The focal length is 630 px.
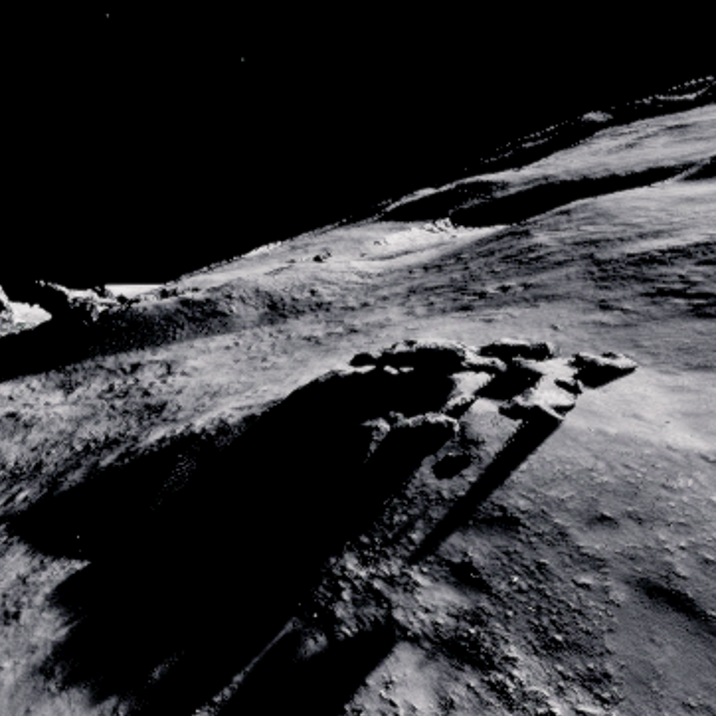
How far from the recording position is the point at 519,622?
779cm

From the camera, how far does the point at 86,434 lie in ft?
78.4

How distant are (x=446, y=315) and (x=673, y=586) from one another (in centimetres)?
1524

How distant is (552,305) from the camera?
18.6 meters

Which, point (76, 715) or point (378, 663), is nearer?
point (378, 663)

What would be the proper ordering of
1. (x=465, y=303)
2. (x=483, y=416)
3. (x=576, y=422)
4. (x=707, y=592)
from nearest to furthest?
(x=707, y=592) → (x=576, y=422) → (x=483, y=416) → (x=465, y=303)

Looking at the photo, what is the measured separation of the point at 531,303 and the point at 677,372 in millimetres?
7861

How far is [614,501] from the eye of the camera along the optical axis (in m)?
9.01

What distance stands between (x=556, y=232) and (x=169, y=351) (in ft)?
70.4

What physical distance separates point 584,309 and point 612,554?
1042 centimetres

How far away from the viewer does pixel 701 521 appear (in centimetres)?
829

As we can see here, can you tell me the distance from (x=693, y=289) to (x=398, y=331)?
9.55 m

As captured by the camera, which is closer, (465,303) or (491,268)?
(465,303)

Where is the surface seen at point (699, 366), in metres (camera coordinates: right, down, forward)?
(6.72, 0.13, 12.19)

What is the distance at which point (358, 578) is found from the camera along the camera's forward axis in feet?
29.3

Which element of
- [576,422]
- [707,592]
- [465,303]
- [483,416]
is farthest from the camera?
[465,303]

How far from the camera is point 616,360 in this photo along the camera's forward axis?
12.9 metres

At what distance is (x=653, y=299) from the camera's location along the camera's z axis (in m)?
16.4

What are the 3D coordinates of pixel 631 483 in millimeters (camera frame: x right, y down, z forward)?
(3973, 1761, 9201)

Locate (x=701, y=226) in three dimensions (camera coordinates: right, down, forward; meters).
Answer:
(12.58, -4.86, 22.12)

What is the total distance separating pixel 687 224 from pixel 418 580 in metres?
20.2

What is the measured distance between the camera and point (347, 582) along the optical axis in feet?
29.1

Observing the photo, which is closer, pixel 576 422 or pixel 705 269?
pixel 576 422
